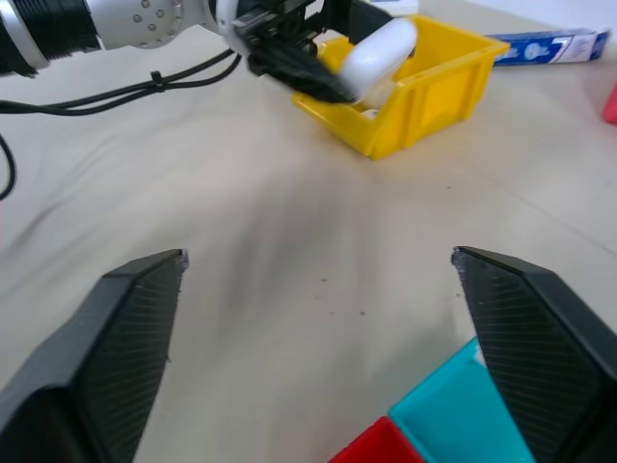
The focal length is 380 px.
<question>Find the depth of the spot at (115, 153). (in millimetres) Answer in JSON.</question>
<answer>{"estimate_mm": 382}</answer>
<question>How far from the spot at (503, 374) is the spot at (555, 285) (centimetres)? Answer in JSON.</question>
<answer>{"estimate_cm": 2.2}</answer>
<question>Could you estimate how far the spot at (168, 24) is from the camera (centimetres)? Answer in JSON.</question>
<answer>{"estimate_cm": 25.9}</answer>
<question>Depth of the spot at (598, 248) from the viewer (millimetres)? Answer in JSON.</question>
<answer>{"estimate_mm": 277}</answer>
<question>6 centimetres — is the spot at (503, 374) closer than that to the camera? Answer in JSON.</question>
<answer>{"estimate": false}</answer>
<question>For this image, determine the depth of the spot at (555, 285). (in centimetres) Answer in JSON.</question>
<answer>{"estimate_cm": 7.1}</answer>
